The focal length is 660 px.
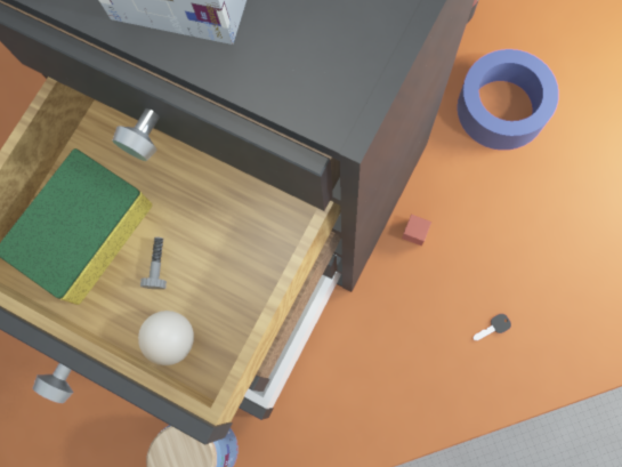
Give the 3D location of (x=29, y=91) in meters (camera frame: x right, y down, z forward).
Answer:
(-0.372, -0.187, 0.873)

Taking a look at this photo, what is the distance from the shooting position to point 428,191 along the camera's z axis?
813 millimetres

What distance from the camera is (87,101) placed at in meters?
0.547

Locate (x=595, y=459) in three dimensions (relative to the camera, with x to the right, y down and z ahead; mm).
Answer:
(666, 529, 1542)

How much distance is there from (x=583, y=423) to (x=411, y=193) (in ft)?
3.414

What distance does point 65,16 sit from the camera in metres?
0.378

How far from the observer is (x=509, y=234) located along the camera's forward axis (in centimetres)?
79.5

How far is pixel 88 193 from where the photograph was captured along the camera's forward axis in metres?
0.495

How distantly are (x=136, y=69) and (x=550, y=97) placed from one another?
0.559 m

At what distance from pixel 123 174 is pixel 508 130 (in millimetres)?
458

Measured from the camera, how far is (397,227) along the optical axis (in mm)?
804

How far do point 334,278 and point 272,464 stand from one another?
0.735 feet

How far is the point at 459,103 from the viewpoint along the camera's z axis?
0.821 meters

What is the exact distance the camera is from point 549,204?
0.802 m

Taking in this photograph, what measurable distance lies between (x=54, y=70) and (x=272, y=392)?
0.397 meters

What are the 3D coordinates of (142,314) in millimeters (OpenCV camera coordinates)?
(-131, 63, 511)

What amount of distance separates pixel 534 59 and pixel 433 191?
0.198m

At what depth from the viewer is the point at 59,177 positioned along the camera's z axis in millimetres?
499
